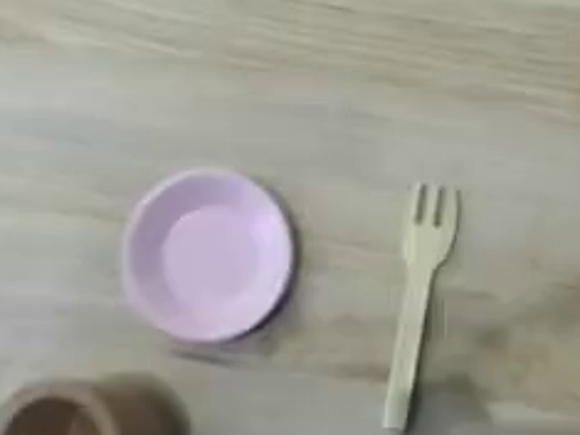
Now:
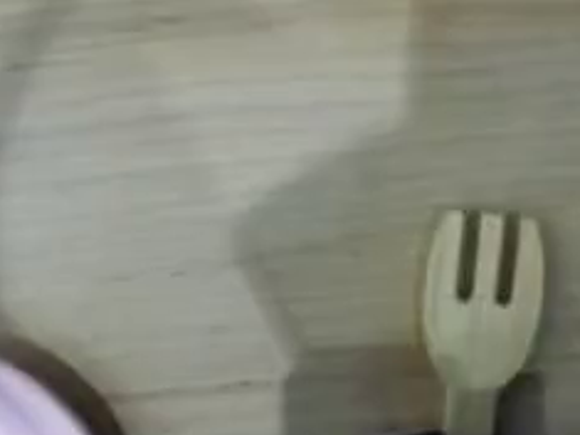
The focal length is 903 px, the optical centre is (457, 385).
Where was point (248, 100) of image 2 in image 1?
[413, 120]
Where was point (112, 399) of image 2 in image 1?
[306, 236]
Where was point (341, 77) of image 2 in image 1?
[456, 123]
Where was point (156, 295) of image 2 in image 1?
[342, 192]
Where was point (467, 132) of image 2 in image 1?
[503, 161]
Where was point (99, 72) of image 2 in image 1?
[356, 92]
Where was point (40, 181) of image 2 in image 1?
[313, 129]
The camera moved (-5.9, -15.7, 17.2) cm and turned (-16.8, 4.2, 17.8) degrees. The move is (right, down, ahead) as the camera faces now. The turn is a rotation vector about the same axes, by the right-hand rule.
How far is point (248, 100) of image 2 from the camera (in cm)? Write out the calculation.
Same point in image 1: (413, 120)
Lens distortion: small
With the camera's turn undone = (413, 120) rotated by (16.8, -4.2, -17.8) degrees = (199, -162)
Disparity in y = -162 - 100 = -262 px
Pixels from centre = -162 - 385 = -547 px
Depth = (focal length * move down - pixels from centre * move ahead) / disparity = (903 * (-15.7) - (-547) * 17.2) / (-262) = (-14177.1 - (-9408.4)) / (-262) = -4768.7 / (-262) = 18.2 cm
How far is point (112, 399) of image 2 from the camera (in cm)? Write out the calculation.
Same point in image 1: (306, 236)
Lens distortion: small
With the camera's turn undone = (306, 236) rotated by (16.8, -4.2, -17.8) degrees = (134, 14)
Disparity in y = 14 - 399 = -385 px
Pixels from centre = 14 - 385 = -371 px
Depth = (focal length * move down - pixels from centre * move ahead) / disparity = (903 * (-15.7) - (-371) * 17.2) / (-385) = (-14177.1 - (-6381.2)) / (-385) = -7795.9 / (-385) = 20.2 cm
